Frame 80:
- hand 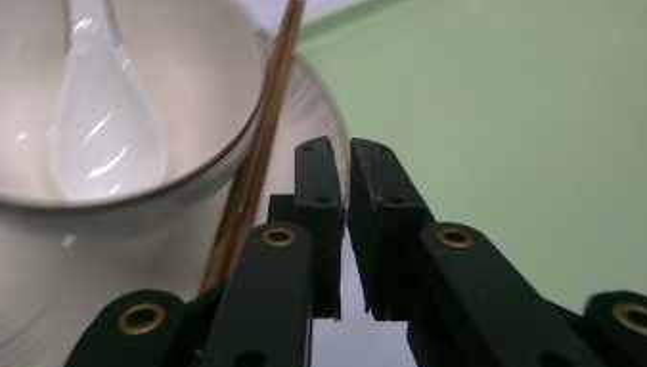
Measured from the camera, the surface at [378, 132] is 9.4in away.
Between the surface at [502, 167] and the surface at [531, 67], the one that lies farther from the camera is the surface at [531, 67].
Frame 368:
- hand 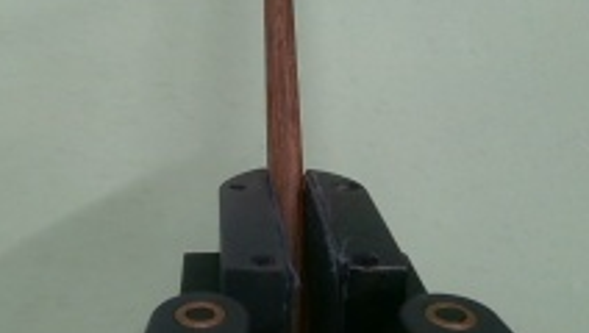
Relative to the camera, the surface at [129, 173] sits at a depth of 5.0in.
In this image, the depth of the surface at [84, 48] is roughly 5.4in.
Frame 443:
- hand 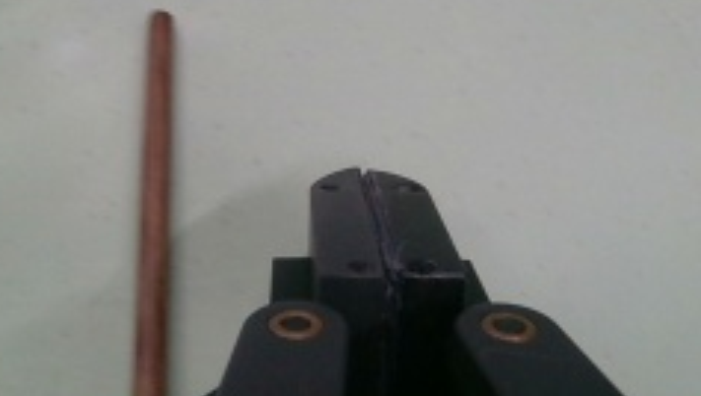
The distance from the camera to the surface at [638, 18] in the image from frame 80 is 14.1in.
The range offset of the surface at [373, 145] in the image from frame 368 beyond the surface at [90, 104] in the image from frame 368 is 0.8in.
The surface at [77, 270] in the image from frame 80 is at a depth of 6.4in.
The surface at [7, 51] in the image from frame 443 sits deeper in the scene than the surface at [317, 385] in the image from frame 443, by 2.1in.
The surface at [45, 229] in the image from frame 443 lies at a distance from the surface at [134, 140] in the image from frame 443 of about 0.9in.
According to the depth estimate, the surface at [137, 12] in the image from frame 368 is 5.7in from the camera.
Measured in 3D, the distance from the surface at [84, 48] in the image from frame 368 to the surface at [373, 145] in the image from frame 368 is 2.9in.
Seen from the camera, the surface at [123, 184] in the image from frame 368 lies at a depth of 4.9in.
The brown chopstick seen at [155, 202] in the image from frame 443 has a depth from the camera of 4.3in.
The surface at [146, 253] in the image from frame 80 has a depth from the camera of 6.9in.
